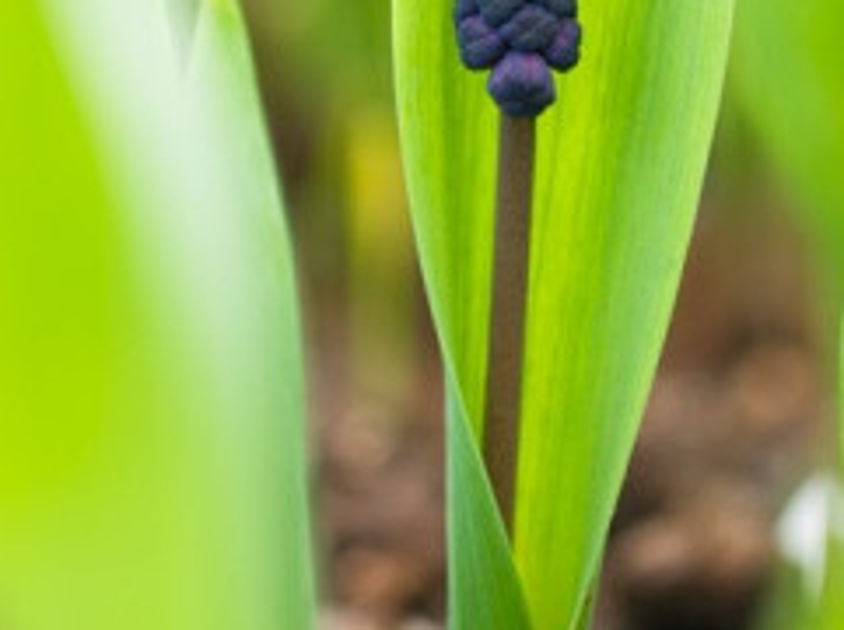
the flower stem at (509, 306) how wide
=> Maybe 0.3 centimetres.
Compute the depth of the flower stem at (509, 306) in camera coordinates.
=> Roughly 33.7 centimetres.
